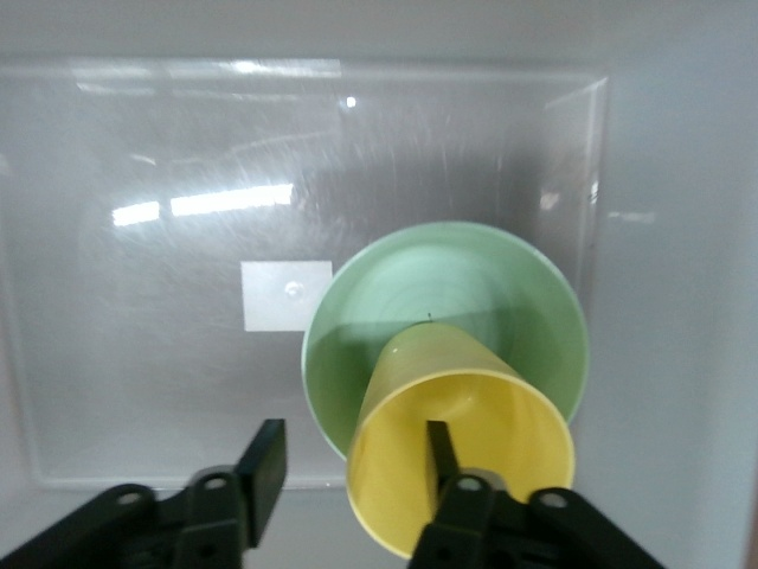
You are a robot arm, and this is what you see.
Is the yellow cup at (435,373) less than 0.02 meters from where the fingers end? nope
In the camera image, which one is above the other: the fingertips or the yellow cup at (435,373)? the yellow cup at (435,373)
